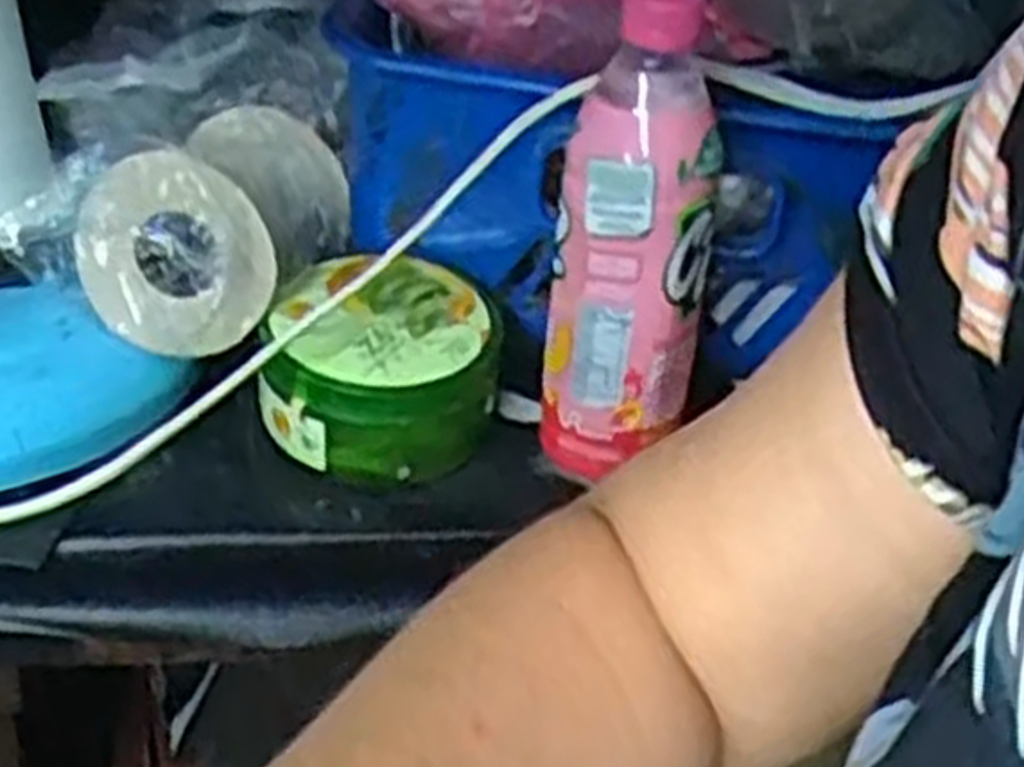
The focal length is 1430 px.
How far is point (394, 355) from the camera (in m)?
0.59
